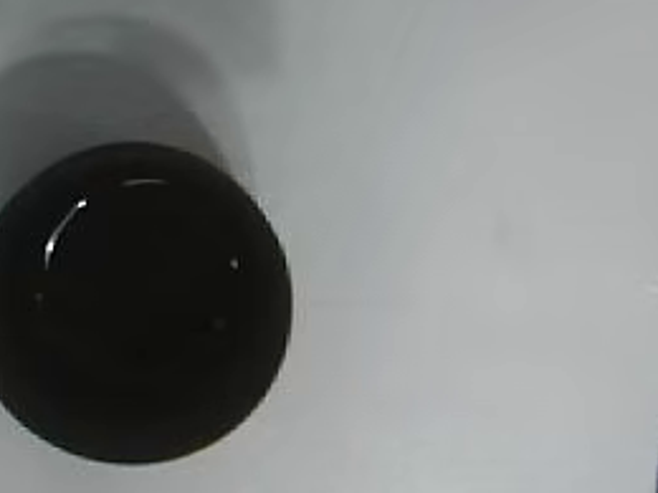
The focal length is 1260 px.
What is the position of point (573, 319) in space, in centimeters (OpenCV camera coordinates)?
(4.7, 1.4, 25.7)

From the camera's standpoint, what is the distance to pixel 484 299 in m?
0.253

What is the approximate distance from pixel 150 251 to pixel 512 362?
0.076 meters

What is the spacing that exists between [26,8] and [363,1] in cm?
6.3

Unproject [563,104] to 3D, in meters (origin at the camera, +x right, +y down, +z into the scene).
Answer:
(0.044, -0.027, 0.248)

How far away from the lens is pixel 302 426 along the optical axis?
25.2 centimetres

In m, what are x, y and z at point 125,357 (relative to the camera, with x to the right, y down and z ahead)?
(-0.037, 0.020, 0.229)

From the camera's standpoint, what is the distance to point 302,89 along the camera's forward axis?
0.784ft

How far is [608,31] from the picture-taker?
0.247 m

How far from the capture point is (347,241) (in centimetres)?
24.6

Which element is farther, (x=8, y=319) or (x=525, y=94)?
(x=525, y=94)

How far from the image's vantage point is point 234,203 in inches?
8.96

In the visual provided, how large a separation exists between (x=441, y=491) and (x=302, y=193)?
67 mm

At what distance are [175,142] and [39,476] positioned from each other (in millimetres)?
71

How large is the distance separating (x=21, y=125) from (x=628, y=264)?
12.0 cm

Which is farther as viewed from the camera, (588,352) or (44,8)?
(588,352)

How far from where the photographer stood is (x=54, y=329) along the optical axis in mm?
226

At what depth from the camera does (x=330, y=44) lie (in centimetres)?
23.8

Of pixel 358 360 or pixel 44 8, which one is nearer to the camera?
pixel 44 8

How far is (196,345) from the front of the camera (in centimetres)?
23.1

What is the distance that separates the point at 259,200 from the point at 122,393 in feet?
0.147
